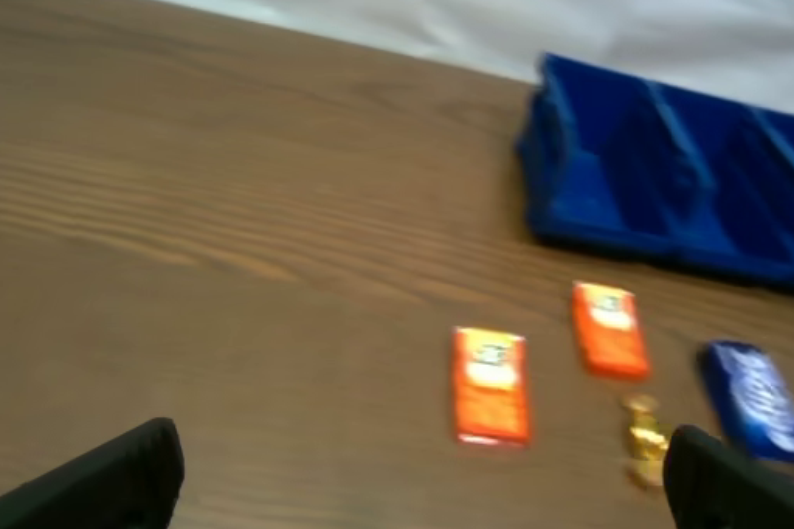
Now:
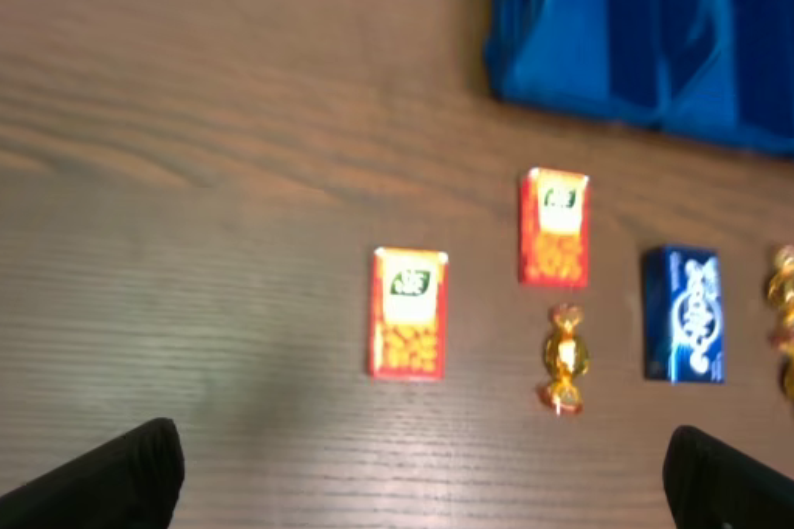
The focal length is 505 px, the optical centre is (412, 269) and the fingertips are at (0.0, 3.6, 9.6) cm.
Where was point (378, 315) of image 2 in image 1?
[462, 382]
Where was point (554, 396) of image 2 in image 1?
[643, 475]
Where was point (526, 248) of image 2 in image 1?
[585, 341]
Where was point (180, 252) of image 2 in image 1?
[300, 331]
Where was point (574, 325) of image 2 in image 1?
[647, 407]
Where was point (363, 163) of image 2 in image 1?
[442, 279]
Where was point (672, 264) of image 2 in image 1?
[721, 353]
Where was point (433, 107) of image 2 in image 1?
[491, 248]
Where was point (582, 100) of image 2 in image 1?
[605, 231]
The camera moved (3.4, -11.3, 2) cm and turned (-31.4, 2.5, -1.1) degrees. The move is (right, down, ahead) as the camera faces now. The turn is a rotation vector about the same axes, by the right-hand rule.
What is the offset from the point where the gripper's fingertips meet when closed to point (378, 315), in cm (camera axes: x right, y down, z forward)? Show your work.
Match in image 1: (462, 382)
Lens distortion: small
Corrected for the turn = (462, 382) rotated by (31.4, -2.5, 1.1) degrees = (441, 98)
Disparity in y = 98 - 315 = -217 px
Pixels from centre = 98 - 269 = -171 px
Depth = (focal length * move down - pixels from centre * move ahead) / disparity = (505 * (-11.3) - (-171) * 2) / (-217) = (-5706.5 - (-342)) / (-217) = -5364.5 / (-217) = 24.7 cm
Right of the camera = (x - centre x) * depth / focal length = (378 - 412) * 24.7 / 505 = -1.7 cm
Down from the camera = (y - centre y) * depth / focal length = (315 - 269) * 24.7 / 505 = 2.2 cm
From the fingertips = (right, down, depth) - fingertips = (-1.7, 2.2, 24.7) - (0.0, 3.6, 9.6) = (-1.7, -1.4, 15.1) cm
Between the fingers? no
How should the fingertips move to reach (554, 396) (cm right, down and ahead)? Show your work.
Match in image 1: (643, 475)
Lens distortion: small
Corrected for the turn = (643, 475) rotated by (31.4, -2.5, 1.1) degrees = (602, 190)
Disparity in y = 190 - 396 = -206 px
Pixels from centre = 190 - 269 = -79 px
Depth = (focal length * move down - pixels from centre * move ahead) / disparity = (505 * (-11.3) - (-79) * 2) / (-206) = (-5706.5 - (-158)) / (-206) = -5548.5 / (-206) = 26.9 cm
Right of the camera = (x - centre x) * depth / focal length = (554 - 412) * 26.9 / 505 = 7.6 cm
Down from the camera = (y - centre y) * depth / focal length = (396 - 269) * 26.9 / 505 = 6.8 cm
From the fingertips = (right, down, depth) - fingertips = (7.6, 6.8, 26.9) - (0.0, 3.6, 9.6) = (7.6, 3.2, 17.3) cm
Between the fingers? no
